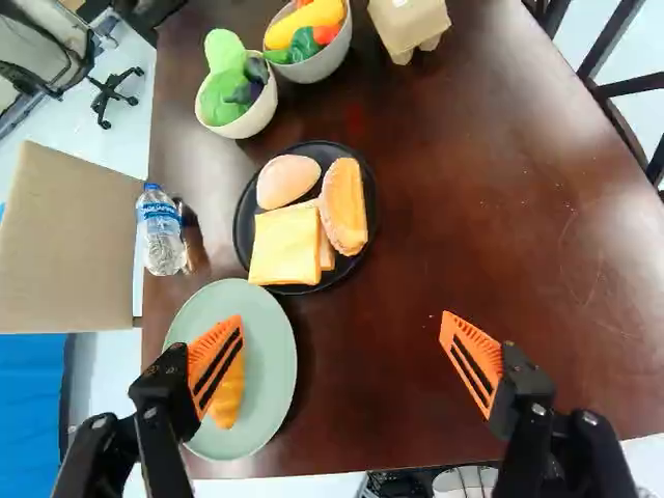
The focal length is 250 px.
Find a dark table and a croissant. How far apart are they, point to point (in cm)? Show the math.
Dark table: at (436, 208), depth ~ 33.7 cm
Croissant: at (229, 398), depth ~ 34.2 cm
Offset across the image ~ 38.8 cm
Depth offset = 34.2 - 33.7 = 0.5 cm
Total distance = sqrt(offset across the image**2 + depth offset**2) = sqrt(38.8**2 + 0.5**2) = 38.8 cm
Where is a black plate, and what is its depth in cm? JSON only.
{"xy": [245, 225], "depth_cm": 42.8}
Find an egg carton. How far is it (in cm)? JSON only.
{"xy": [409, 23], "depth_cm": 35.3}
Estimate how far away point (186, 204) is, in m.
0.511
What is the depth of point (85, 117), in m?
2.421
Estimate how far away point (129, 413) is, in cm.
136.4
